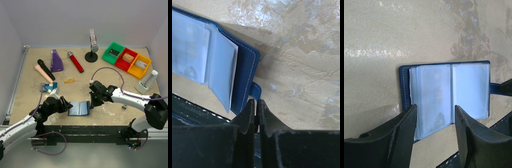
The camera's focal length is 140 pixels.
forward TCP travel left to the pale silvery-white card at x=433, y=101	2.8cm.
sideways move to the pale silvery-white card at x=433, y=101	Left by 0.4cm.
